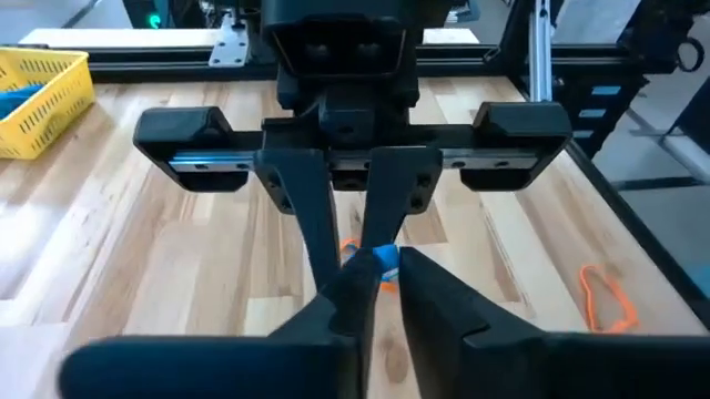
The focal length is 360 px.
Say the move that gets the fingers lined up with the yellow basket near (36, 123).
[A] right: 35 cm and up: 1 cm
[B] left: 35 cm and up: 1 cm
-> B
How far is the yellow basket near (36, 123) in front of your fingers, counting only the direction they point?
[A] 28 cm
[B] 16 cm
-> A
